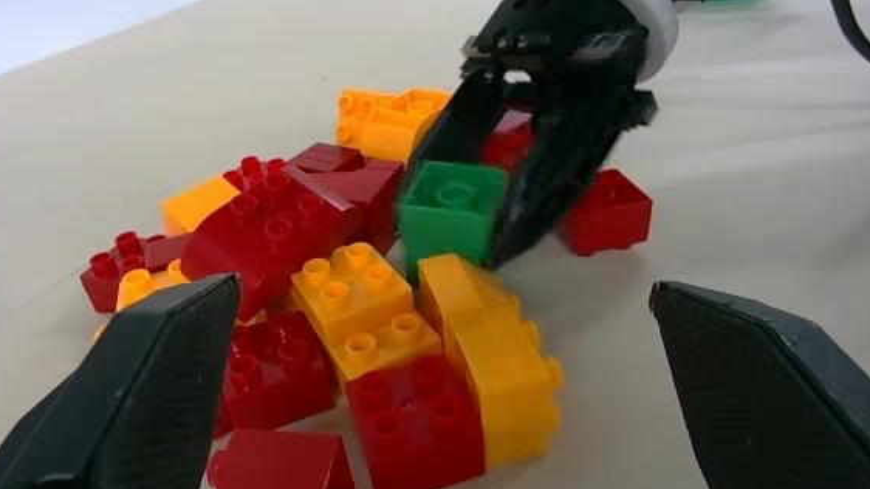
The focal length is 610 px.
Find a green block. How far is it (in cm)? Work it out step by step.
Location: (455, 208)
Edge pixels: (398, 219), (495, 224)
Span in pixels = sqrt((495 - 398)**2 + (224 - 219)**2) = 97 px
True span ~ 3.4 cm
Depth = focal length * true span / span in pixels = 610 * 3.4 / 97 = 21.4 cm
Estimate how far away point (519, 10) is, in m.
0.224
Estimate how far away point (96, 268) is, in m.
0.231
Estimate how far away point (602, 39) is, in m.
0.201
